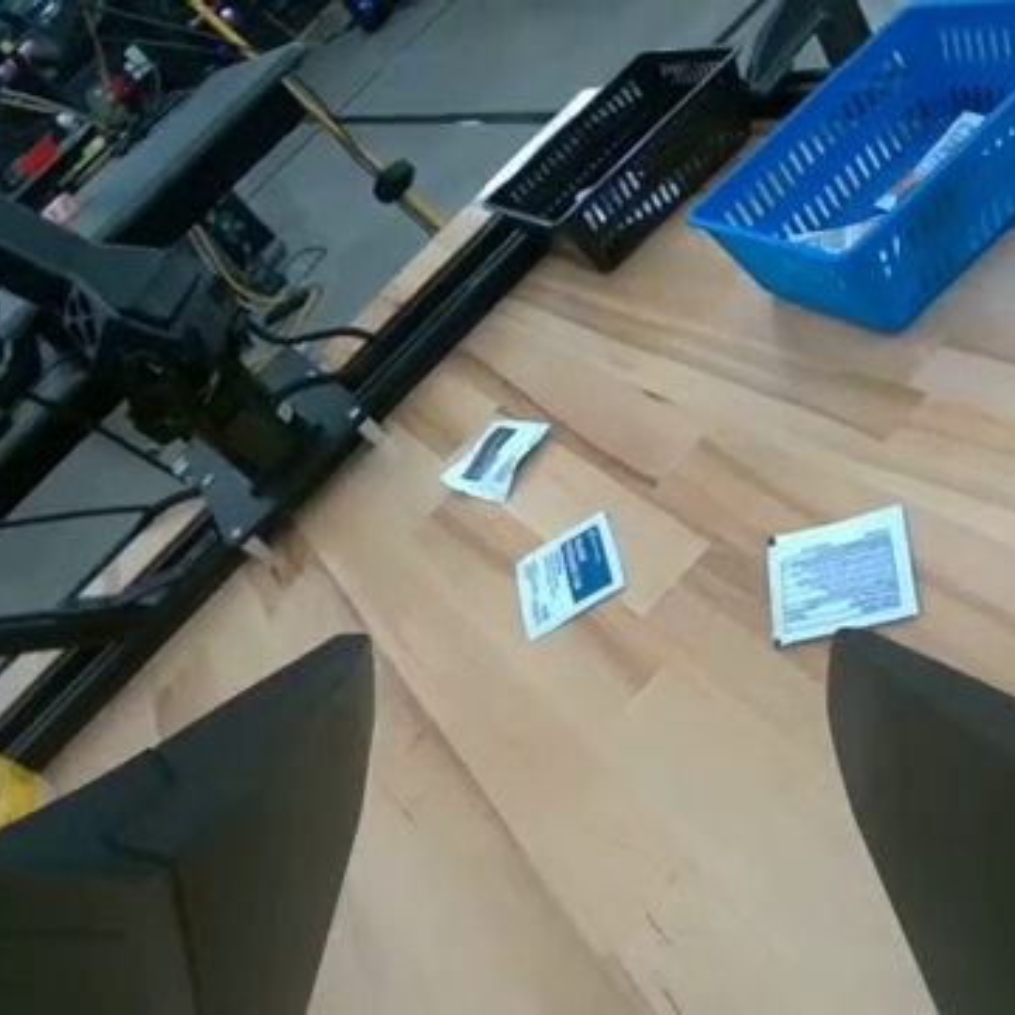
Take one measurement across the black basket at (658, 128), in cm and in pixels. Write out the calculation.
Real span ~ 14.4 cm
Opposite edges: (553, 230), (734, 60)
Span in the image = sqrt((734 - 553)**2 + (230 - 60)**2) = 248 px
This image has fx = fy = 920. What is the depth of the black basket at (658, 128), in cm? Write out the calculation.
Depth = focal length * real span / span in the image = 920 * 14.4 / 248 = 53.4 cm
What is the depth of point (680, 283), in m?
0.50
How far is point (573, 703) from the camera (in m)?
0.36
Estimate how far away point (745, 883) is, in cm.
27.4
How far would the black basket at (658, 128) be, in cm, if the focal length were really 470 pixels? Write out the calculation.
Depth = focal length * real span / span in the image = 470 * 14.4 / 248 = 27.3 cm
